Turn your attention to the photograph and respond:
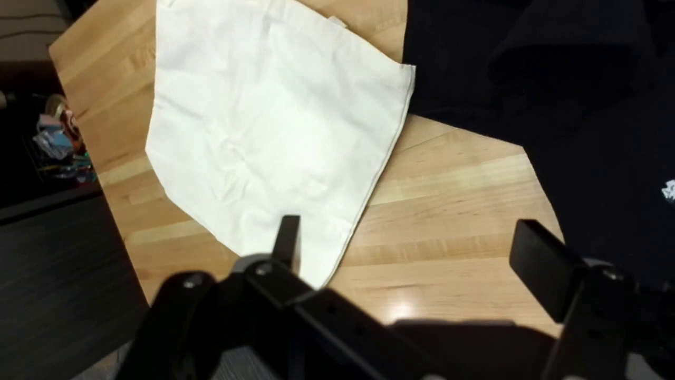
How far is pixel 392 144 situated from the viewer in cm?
42.5

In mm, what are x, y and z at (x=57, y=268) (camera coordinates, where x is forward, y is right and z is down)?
(1086, -785, 221)

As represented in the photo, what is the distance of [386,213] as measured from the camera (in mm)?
461

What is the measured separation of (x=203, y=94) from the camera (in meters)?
0.56

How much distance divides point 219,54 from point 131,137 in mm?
267

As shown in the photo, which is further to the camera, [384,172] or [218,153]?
[218,153]

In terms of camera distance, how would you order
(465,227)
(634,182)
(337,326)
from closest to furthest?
(337,326), (634,182), (465,227)

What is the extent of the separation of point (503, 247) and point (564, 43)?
0.22 metres

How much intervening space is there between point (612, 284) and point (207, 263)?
0.64 m

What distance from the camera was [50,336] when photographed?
41.13 inches

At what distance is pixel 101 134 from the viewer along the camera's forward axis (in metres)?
0.71

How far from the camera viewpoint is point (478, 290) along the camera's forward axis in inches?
16.86

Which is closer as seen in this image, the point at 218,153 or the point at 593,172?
the point at 593,172

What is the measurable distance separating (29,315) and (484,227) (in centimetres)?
118.1

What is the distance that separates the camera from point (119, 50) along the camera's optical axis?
0.63 metres

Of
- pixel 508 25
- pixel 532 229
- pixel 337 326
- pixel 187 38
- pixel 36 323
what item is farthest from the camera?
pixel 36 323

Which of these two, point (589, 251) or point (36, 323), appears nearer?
point (589, 251)

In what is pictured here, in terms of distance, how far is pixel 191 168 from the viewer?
2.033 ft

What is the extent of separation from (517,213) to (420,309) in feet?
0.56

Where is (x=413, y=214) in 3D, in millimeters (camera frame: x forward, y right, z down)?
(443, 87, 27)

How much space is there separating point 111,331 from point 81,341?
76mm

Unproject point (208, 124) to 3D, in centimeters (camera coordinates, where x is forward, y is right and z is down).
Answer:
(57.3, -19.1, -9.7)

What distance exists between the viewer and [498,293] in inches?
16.46
